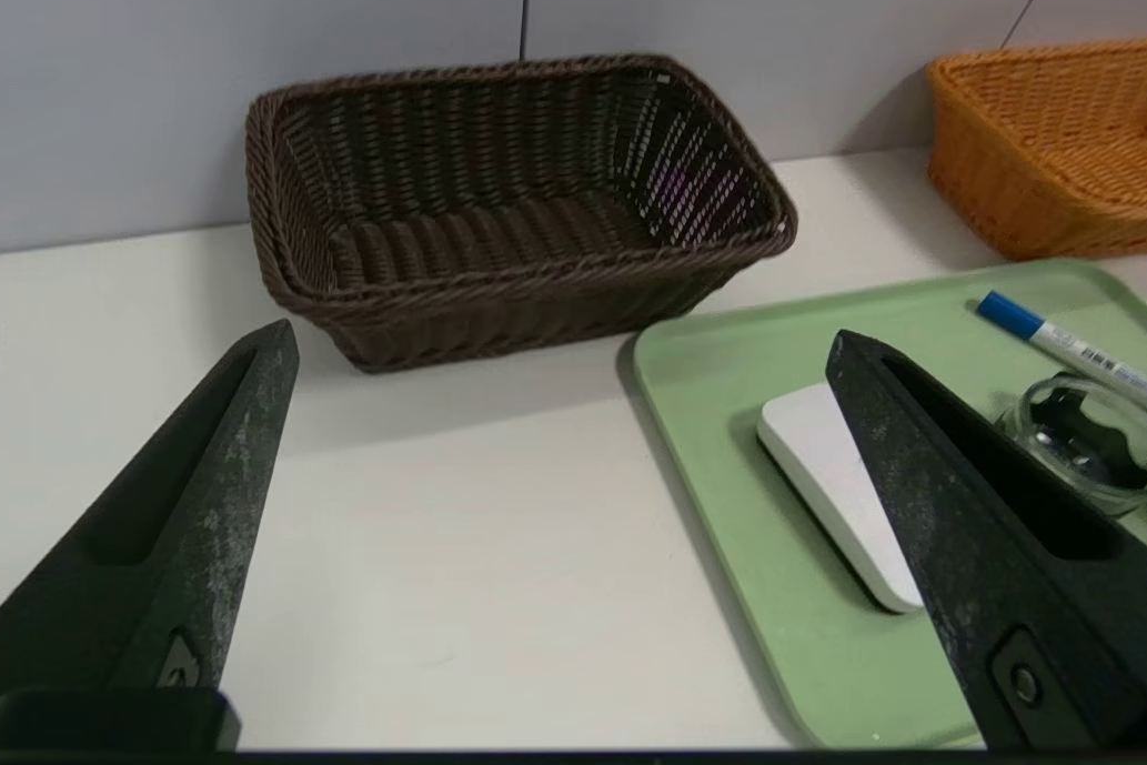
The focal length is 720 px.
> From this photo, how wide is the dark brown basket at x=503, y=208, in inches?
7.4
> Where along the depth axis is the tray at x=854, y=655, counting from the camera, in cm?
34.6
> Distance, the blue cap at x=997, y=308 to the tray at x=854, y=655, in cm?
28.4
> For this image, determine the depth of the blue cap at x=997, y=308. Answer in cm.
48.6
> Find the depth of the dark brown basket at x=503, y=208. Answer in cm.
53.3
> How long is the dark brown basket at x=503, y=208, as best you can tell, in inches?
11.7
